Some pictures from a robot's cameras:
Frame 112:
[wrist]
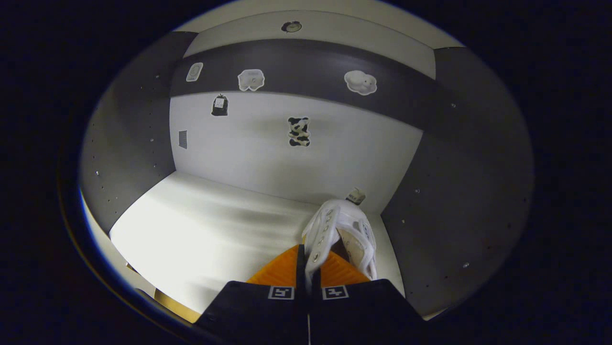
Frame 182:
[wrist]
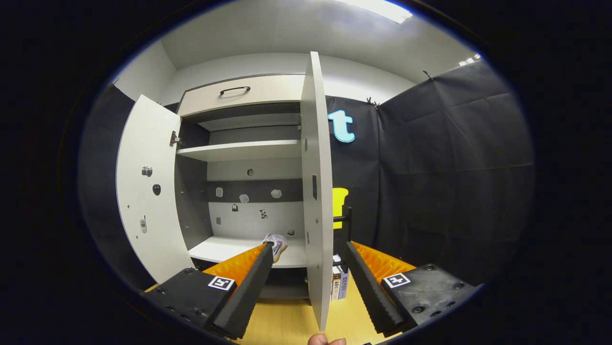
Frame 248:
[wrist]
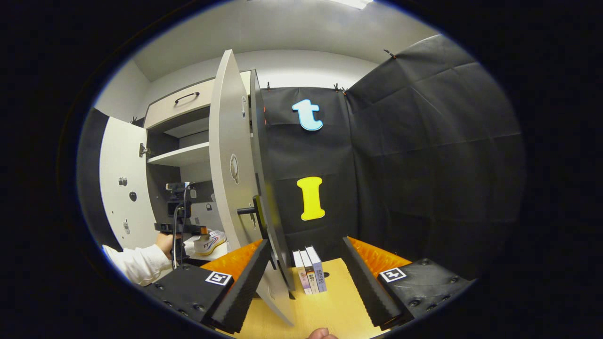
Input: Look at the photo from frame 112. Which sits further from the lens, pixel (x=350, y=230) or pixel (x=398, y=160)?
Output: pixel (x=398, y=160)
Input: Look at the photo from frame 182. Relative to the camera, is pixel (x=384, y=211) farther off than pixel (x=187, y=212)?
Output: yes
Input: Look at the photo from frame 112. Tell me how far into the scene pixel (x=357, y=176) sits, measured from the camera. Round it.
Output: approx. 0.25 m
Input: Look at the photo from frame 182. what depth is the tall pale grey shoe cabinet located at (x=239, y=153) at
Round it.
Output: approx. 0.55 m
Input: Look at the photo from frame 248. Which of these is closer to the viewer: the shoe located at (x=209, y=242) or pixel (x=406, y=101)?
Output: the shoe located at (x=209, y=242)
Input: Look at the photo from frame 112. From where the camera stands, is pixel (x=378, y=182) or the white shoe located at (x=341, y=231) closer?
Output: the white shoe located at (x=341, y=231)
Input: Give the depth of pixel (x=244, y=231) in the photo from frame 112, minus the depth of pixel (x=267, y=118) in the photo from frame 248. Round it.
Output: -0.77 m
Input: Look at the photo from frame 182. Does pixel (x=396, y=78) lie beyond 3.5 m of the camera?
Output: no
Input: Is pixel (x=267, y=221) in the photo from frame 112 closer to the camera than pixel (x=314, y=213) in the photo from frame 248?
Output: yes
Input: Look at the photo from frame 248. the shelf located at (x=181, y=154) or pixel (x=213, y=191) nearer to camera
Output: the shelf located at (x=181, y=154)
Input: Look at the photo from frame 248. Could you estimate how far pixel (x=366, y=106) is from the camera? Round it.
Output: approx. 0.90 m
